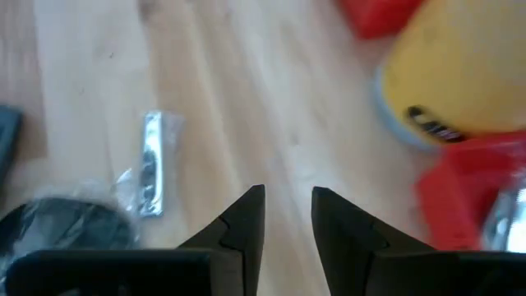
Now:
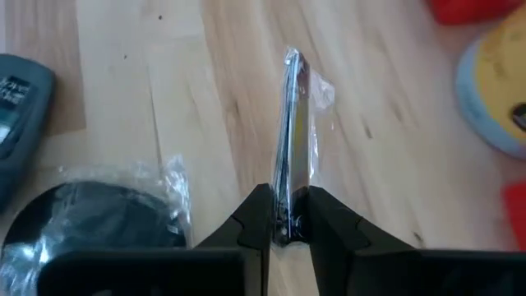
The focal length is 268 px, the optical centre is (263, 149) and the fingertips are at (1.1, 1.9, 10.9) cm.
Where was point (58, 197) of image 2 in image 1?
[24, 214]
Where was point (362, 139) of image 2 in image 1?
[288, 145]
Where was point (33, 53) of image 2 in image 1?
[2, 98]
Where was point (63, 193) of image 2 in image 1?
[30, 209]
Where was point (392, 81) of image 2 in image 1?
[316, 93]
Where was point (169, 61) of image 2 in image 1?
[119, 92]
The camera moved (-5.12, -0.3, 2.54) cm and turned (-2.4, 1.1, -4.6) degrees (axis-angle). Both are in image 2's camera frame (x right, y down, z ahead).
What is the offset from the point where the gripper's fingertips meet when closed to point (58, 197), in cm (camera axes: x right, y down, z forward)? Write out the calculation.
Match in image 1: (24, 214)
Lens distortion: small
With the camera's turn undone = (24, 214) rotated by (2.4, -1.1, 4.6) degrees = (12, 184)
Disparity in x = 12 - 58 = -46 px
Pixels from centre = 12 - 263 = -251 px
Depth = (focal length * move right - pixels from centre * move ahead) / disparity = (268 * (-5.12) - (-251) * 2.54) / (-46) = (-1372.16 - (-637.54)) / (-46) = -734.62 / (-46) = 16.0 cm
Right of the camera = (x - centre x) * depth / focal length = (58 - 263) * 16.0 / 268 = -12.2 cm
Down from the camera = (y - centre y) * depth / focal length = (197 - 149) * 16.0 / 268 = 2.9 cm
Offset = (right, down, depth) - fingertips = (-12.2, 2.9, 16.0) - (1.1, 1.9, 10.9) = (-13.3, 1.0, 5.1) cm
Between the fingers? no
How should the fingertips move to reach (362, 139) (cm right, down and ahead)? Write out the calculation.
Match in image 1: (288, 145)
Lens distortion: small
With the camera's turn undone = (288, 145) rotated by (2.4, -1.1, 4.6) degrees = (284, 136)
Disparity in x = 284 - 362 = -78 px
Pixels from centre = 284 - 263 = 21 px
Depth = (focal length * move right - pixels from centre * move ahead) / disparity = (268 * (-5.12) - 21 * 2.54) / (-78) = (-1372.16 - 53.34) / (-78) = -1425.5 / (-78) = 18.3 cm
Right of the camera = (x - centre x) * depth / focal length = (362 - 263) * 18.3 / 268 = 6.8 cm
Down from the camera = (y - centre y) * depth / focal length = (139 - 149) * 18.3 / 268 = -0.7 cm
Offset = (right, down, depth) - fingertips = (6.8, -0.7, 18.3) - (1.1, 1.9, 10.9) = (5.7, -2.6, 7.4) cm
Between the fingers? no
